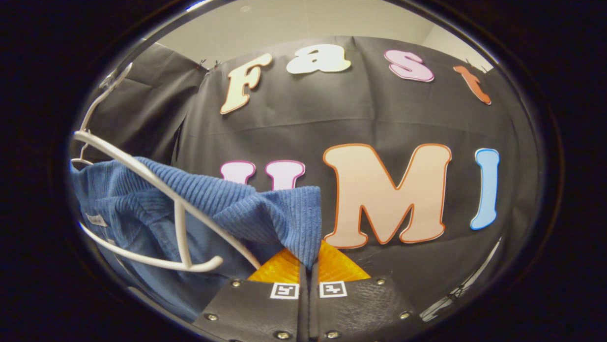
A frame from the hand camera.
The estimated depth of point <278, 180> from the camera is 17.6 in.
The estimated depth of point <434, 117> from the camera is 12.5 in.
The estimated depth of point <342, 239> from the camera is 14.1 in.
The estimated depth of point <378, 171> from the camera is 13.8 in.
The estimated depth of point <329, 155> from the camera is 15.4 in.
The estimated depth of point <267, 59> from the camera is 21.8 in.
